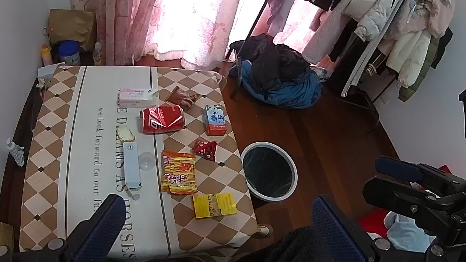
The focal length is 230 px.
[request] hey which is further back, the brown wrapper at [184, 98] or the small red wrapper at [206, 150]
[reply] brown wrapper
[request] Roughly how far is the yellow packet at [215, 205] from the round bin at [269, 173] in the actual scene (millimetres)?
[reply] 516
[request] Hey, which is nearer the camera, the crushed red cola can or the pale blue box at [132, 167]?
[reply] pale blue box
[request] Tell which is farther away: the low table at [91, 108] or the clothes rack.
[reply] clothes rack
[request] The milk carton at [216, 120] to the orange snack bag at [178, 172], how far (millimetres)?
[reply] 181
